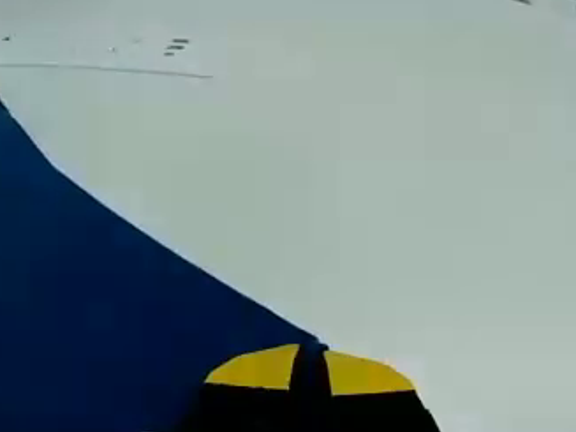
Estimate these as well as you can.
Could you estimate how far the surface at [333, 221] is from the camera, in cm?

16.3

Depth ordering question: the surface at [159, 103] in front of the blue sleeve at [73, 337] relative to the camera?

no

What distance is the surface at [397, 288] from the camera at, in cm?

14.6

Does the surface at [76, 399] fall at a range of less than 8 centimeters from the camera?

no

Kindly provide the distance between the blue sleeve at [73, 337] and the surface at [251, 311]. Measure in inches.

2.8

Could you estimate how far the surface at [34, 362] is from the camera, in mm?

110

